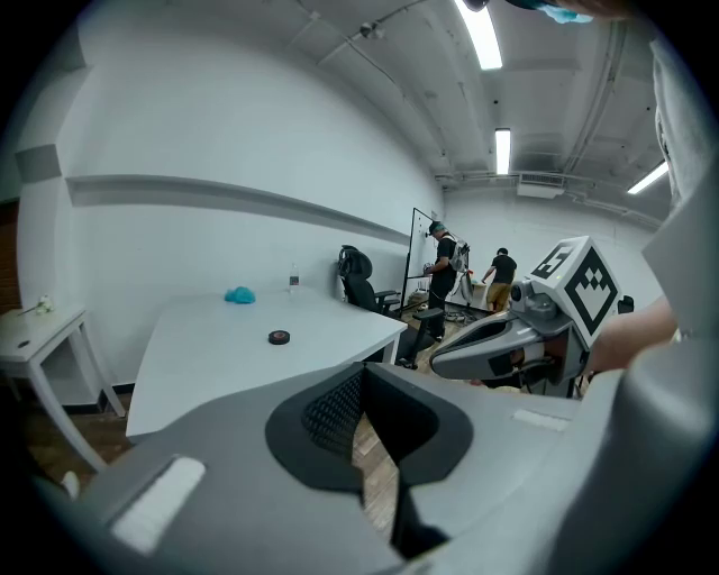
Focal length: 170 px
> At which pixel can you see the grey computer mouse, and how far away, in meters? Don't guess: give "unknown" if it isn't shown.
unknown
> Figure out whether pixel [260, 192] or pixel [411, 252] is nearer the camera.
pixel [260, 192]
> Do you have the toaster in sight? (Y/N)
N
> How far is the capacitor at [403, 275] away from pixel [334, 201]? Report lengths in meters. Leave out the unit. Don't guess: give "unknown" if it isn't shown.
unknown
